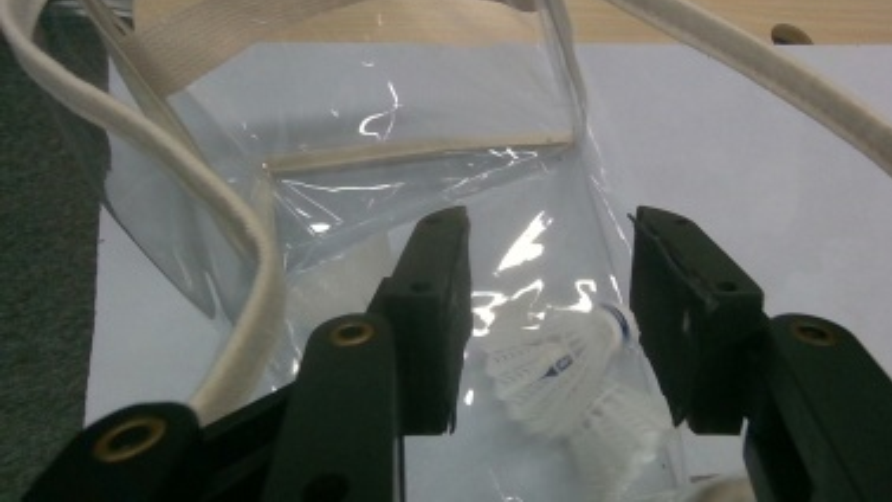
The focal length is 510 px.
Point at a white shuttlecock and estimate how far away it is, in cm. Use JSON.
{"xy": [547, 358], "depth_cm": 28.8}
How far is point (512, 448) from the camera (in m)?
0.266
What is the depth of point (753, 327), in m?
0.073
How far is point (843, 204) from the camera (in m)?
0.395
